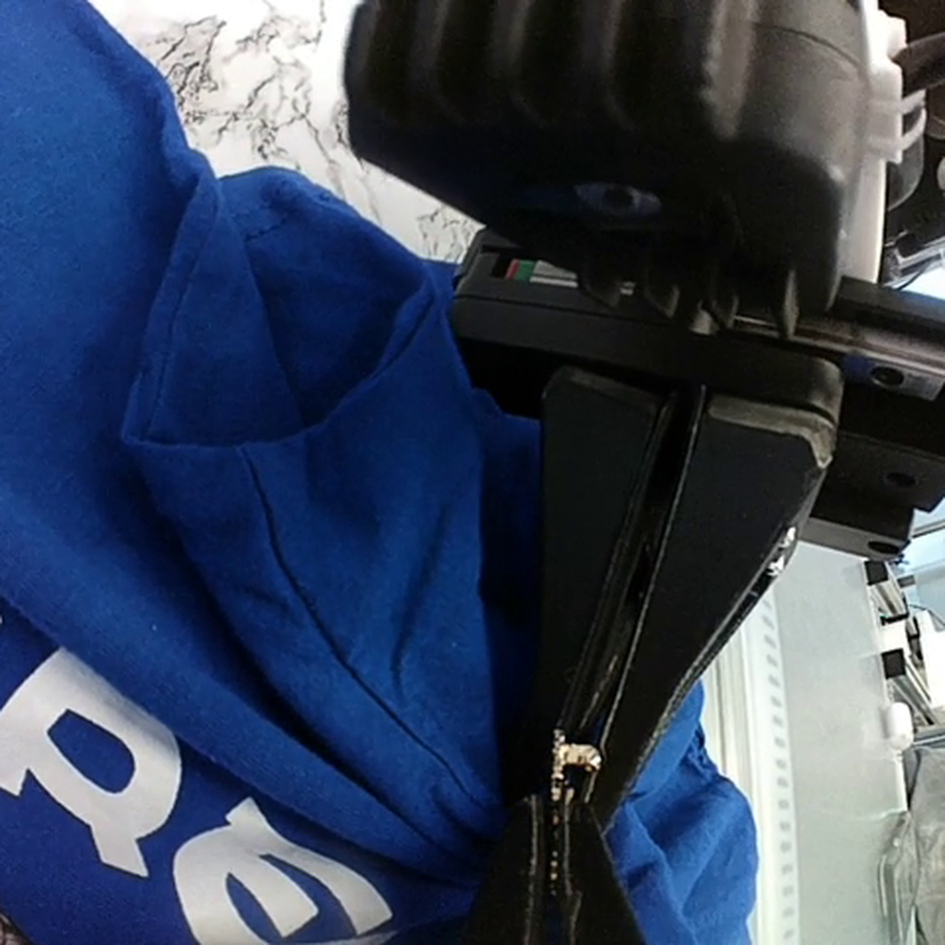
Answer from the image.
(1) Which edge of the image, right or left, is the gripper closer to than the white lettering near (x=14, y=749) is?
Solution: right
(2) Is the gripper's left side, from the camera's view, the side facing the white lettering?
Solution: yes
